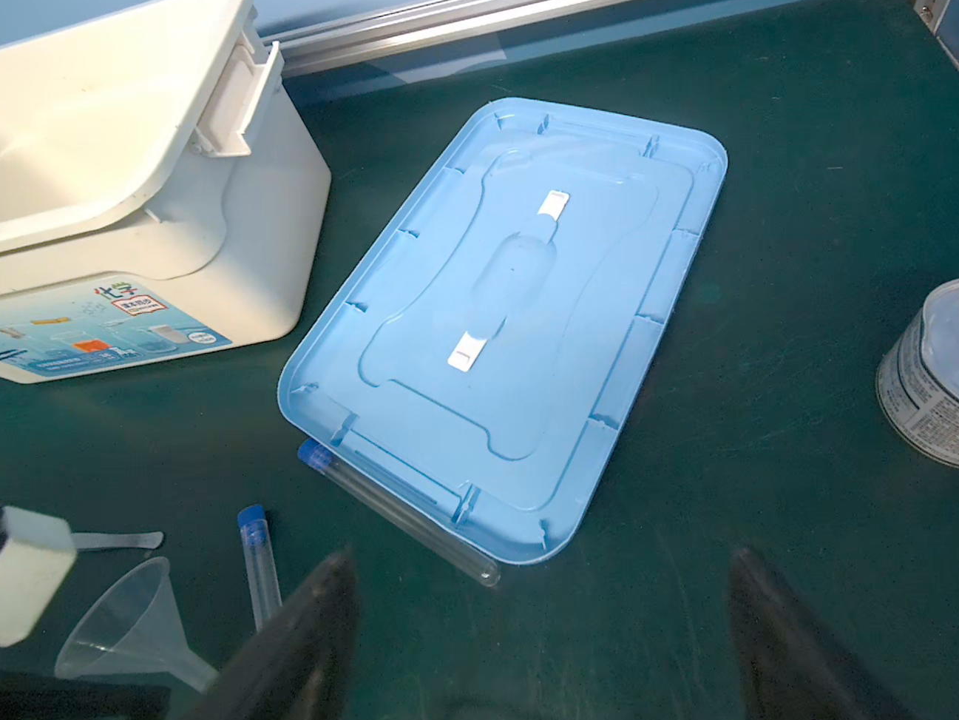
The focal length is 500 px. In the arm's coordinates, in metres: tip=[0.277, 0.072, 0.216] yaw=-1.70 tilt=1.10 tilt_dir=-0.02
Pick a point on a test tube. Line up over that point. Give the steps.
Test tube: at (316, 456)
Spot straight below the gripper: (610, 633)
Offset right in the picture ≈ -0.188 m
Offset up in the picture ≈ 0.099 m
Picture right, in the arm's axes = (cos(yaw), sin(yaw)) = (cos(-1.70), sin(-1.70)) = (-0.129, -0.992)
Picture up, in the arm's axes = (-sin(yaw), cos(yaw)) = (0.992, -0.129)
Move = offset right * picture right + offset up * picture up = -0.188 * (-0.129, -0.992) + 0.099 * (0.992, -0.129) = (0.122, 0.174) m
Goal = tip + move = (0.277, 0.072) + (0.122, 0.174) = (0.399, 0.246) m
Distance to move = sqrt(0.122^2 + 0.174^2) = 0.213 m
Lined up already (within 0.02 m)? 0.213 >= 0.02, so no
